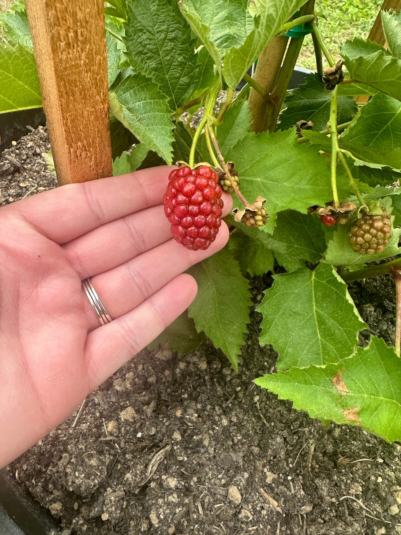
(1) Determine whether the berry stem at (334, 145) is located at a distance greater than 100 millimetres from the camera. True or false?
Solution: True.
(2) Determine whether the green unripe blackberry at (370, 234) is located at a distance greater than 600 millimetres from the camera. True or false?
Solution: False.
(3) Determine whether the red unripe blackberry at (194, 206) is located at a distance greater than 400 millimetres from the camera. True or false?
Solution: False.
